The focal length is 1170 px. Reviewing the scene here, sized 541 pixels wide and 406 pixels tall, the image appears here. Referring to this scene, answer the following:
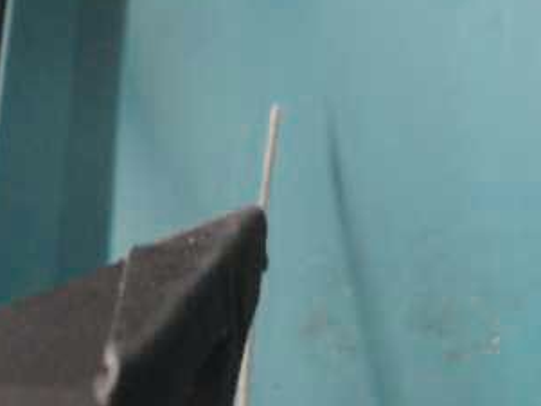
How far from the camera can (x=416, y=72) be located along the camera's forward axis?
32.2cm

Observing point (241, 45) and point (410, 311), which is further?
point (241, 45)

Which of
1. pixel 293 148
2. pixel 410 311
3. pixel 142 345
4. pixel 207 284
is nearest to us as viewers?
pixel 142 345

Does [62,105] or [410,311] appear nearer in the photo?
[410,311]

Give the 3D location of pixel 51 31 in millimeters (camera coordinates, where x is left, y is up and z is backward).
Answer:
(63, 49, -342)

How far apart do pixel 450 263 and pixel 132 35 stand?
0.377ft

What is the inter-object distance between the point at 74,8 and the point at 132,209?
0.227ft

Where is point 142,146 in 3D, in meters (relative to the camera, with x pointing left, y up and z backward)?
(0.035, 0.015, -0.322)

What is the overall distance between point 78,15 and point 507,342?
156 millimetres

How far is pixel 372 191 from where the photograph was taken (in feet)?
1.009

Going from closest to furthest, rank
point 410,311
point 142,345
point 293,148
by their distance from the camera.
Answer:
point 142,345 < point 410,311 < point 293,148

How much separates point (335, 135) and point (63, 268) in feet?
0.261

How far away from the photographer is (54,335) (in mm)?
109

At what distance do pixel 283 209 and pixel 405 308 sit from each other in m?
0.043

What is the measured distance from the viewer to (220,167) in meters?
0.316

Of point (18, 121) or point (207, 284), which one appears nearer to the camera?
point (207, 284)

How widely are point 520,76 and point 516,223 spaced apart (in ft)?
0.148

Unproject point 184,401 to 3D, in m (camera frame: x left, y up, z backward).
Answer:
(0.009, -0.022, -0.128)

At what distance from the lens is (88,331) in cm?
10.9

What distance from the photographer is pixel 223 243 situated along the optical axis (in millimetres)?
138

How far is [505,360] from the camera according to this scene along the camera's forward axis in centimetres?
28.2

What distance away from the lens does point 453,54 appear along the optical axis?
323 mm

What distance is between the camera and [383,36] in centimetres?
32.9
